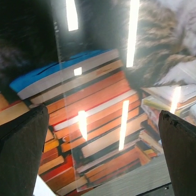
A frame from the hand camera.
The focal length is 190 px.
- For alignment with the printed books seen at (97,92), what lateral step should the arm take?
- 0.006 m to the left, more or less.
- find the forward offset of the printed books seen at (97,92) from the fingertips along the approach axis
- Looks like 0.024 m.
